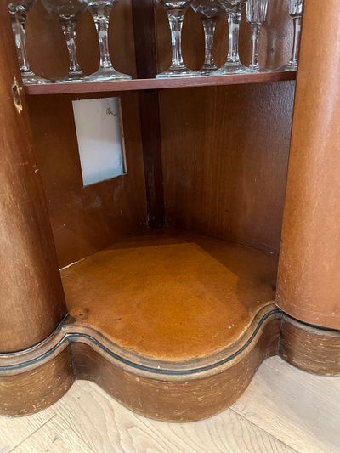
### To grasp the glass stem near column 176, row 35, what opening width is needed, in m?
0.015 meters

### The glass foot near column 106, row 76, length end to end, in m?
0.066 meters

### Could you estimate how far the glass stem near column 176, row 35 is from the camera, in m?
0.866 meters

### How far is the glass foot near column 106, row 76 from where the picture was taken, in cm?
84.1 centimeters

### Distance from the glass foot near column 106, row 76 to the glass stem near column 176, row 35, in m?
0.121 meters

